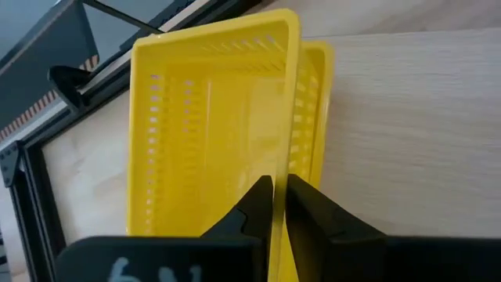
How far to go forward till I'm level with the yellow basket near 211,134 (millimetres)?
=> Estimated 91 millimetres.
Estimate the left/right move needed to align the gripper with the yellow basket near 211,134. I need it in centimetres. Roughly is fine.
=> Maybe 4 centimetres to the left.
